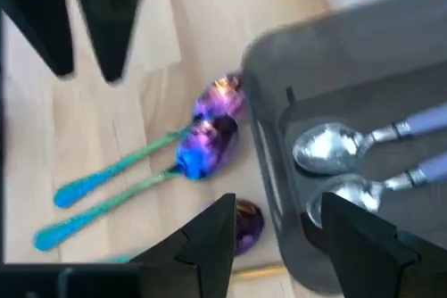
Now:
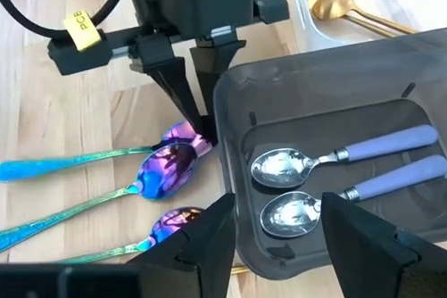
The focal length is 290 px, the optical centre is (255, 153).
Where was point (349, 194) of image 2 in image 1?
[413, 176]
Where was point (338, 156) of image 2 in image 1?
[398, 130]
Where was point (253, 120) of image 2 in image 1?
[291, 95]
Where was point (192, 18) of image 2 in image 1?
moved
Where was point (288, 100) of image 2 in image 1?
[333, 68]
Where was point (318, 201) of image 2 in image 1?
[375, 186]
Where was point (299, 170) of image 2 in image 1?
[351, 151]
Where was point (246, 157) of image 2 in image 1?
[286, 139]
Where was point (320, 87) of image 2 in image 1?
[373, 49]
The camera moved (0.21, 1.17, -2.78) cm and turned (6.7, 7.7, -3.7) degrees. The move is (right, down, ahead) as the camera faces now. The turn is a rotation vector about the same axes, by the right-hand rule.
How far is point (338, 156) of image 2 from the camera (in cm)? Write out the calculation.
Same point in image 1: (398, 130)
Lens distortion: small
Without the rotation = (398, 130) rotated by (-6.7, -7.7, 3.7) degrees = (352, 172)
Disparity in y = 172 − 156 = 16 px
Pixels from centre = 172 − 153 = 19 px
Depth = (focal length × move down − pixels from centre × move ahead) / disparity = (290 × 1.17 − 19 × (-2.78)) / 16 = (339.3 − (-52.82)) / 16 = 392.12 / 16 = 24.5 cm
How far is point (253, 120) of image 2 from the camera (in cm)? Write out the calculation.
Same point in image 1: (291, 95)
Lens distortion: small
Without the rotation = (291, 95) rotated by (-6.7, -7.7, 3.7) degrees = (254, 131)
Disparity in y = 131 − 120 = 11 px
Pixels from centre = 131 − 153 = -22 px
Depth = (focal length × move down − pixels from centre × move ahead) / disparity = (290 × 1.17 − (-22) × (-2.78)) / 11 = (339.3 − 61.16) / 11 = 278.14 / 11 = 25.3 cm
